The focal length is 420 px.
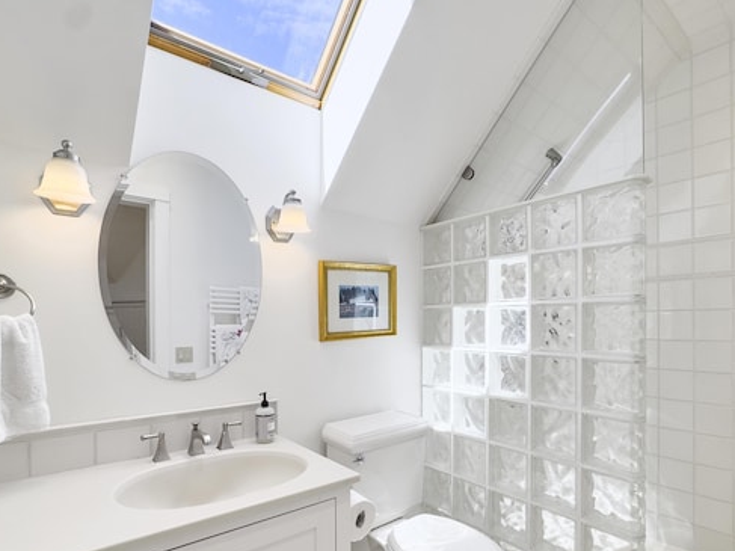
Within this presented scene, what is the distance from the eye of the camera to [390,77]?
164 cm

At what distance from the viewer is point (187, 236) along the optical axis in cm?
158

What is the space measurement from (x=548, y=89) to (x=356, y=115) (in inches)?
33.8

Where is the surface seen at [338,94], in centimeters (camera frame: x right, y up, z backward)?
(-12, 77, -183)

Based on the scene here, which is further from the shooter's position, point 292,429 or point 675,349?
point 675,349

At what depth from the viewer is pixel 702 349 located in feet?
6.63

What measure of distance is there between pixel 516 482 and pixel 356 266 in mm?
1178

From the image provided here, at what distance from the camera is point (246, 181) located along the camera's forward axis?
1.72 meters

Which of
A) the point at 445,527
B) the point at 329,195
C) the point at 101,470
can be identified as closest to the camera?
the point at 101,470

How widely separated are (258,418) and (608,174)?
1581mm

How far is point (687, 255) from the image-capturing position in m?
2.10

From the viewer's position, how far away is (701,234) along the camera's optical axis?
205 cm

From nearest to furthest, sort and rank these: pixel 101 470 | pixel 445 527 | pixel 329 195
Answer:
pixel 101 470, pixel 445 527, pixel 329 195

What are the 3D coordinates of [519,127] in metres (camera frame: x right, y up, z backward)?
(0.71, 0.68, -1.94)

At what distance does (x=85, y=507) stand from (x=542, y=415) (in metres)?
1.54

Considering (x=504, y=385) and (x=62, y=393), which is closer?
(x=62, y=393)

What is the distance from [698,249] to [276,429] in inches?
86.7

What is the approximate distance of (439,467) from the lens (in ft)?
6.75

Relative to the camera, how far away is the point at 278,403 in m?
1.75

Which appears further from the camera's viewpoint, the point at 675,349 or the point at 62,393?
the point at 675,349

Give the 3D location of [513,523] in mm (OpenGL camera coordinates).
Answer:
(634, -1067, -1763)

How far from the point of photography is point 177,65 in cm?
158

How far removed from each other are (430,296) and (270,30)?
1.40 metres
